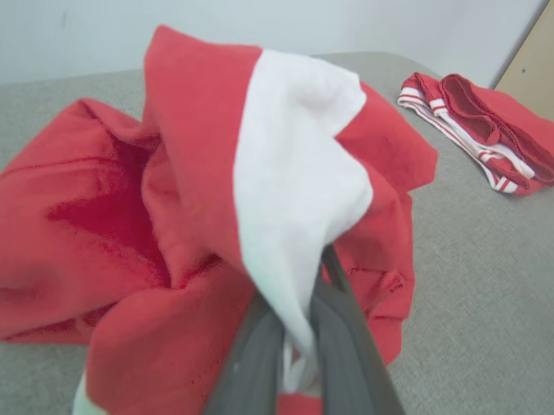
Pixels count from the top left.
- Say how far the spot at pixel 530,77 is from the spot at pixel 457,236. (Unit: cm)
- Looks like 116.2 centimeters.
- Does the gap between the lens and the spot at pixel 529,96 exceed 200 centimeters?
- nope
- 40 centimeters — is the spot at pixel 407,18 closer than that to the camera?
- nope
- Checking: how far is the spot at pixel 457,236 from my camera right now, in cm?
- Close to 24.4 centimeters.
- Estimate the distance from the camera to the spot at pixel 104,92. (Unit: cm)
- 29.1 centimeters.
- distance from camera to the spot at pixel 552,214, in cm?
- Estimated at 30.0 centimeters.
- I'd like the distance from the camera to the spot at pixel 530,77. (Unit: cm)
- Looks like 105.9 centimeters.
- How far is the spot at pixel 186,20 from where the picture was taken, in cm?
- I'd estimate 50.3 centimeters.
